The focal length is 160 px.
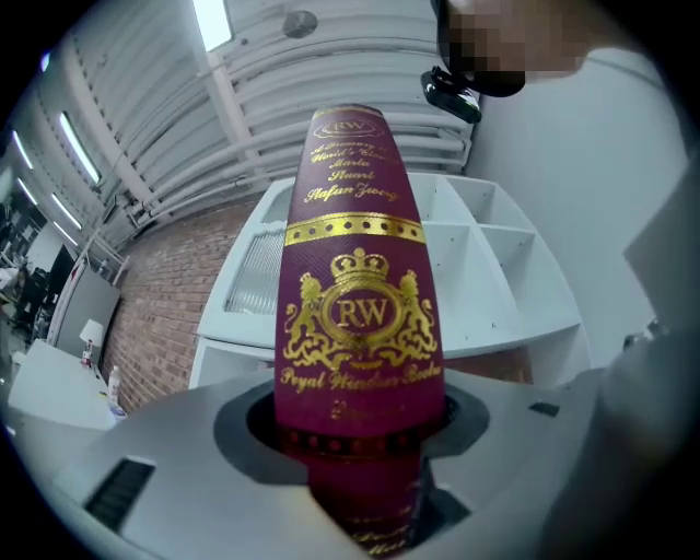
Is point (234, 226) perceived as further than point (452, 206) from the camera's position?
Yes

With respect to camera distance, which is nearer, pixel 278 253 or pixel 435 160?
pixel 278 253

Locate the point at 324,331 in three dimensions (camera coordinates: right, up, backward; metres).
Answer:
(-0.009, -0.018, -0.055)

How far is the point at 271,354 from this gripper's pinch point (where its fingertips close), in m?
0.234

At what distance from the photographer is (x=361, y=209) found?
6.5 centimetres

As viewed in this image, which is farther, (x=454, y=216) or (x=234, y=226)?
(x=234, y=226)

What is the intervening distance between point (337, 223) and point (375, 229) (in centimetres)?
1.5

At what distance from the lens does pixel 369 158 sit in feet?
0.239

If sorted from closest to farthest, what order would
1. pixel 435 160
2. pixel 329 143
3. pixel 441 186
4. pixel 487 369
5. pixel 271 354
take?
pixel 329 143 → pixel 271 354 → pixel 487 369 → pixel 441 186 → pixel 435 160

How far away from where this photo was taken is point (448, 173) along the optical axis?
3.663 feet

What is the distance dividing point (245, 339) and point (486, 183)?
0.979m

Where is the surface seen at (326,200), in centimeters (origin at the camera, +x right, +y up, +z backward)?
(-1.1, 3.5, -6.8)

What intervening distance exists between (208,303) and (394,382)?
45.3 cm

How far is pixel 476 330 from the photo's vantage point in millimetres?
373

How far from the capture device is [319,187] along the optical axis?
0.070m

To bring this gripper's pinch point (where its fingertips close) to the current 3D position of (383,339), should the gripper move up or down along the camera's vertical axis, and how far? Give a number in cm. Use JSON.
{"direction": "up", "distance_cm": 3.3}

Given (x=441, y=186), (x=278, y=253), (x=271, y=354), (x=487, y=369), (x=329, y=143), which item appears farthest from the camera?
(x=441, y=186)

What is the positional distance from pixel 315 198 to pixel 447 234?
0.476 m

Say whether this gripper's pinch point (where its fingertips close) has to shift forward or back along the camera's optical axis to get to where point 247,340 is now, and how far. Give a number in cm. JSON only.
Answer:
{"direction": "forward", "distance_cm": 16.2}

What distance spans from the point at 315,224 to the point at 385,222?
1.14 inches

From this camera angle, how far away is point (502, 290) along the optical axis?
288 mm

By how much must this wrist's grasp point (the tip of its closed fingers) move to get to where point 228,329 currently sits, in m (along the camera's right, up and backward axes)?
(-0.261, -0.049, -0.176)

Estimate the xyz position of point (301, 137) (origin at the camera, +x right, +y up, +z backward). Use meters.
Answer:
(-0.367, 1.055, -0.962)

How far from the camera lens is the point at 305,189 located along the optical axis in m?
0.073

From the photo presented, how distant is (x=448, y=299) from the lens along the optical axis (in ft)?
1.755

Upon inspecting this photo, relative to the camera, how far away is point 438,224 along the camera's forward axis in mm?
405

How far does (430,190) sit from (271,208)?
2.052ft
